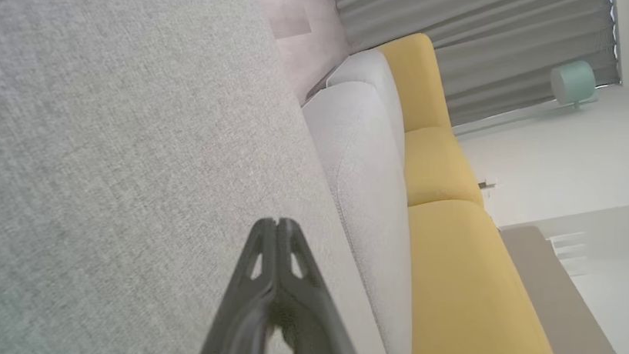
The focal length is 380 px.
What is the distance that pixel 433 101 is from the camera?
109.08 inches

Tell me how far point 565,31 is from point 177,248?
3.883 meters

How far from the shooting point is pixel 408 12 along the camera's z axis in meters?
3.363

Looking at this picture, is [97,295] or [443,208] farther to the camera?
[443,208]

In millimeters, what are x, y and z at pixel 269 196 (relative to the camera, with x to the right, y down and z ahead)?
(-31, 14, 254)

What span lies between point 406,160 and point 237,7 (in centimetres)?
207.3

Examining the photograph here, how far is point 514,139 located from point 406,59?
40.17 inches

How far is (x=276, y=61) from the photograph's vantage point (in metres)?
0.357

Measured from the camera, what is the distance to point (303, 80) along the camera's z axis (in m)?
1.843

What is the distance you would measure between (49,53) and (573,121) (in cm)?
344.7

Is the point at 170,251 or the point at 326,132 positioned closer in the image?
the point at 170,251

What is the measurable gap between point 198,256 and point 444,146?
2330 mm

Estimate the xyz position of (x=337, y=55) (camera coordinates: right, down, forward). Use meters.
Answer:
(0.163, -0.884, 2.859)

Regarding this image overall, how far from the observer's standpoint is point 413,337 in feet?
3.316

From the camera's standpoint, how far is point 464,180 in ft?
6.123

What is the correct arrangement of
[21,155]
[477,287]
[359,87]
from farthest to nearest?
1. [359,87]
2. [477,287]
3. [21,155]

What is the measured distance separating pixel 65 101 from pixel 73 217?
4.2cm

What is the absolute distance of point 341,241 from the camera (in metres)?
0.406

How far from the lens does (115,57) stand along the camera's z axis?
15.4 centimetres

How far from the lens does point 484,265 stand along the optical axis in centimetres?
122.9

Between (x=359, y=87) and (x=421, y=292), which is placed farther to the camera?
(x=359, y=87)

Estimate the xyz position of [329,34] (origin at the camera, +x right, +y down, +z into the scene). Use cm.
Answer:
(9.7, -100.1, 274.5)

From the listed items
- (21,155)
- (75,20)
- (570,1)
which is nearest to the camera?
(21,155)
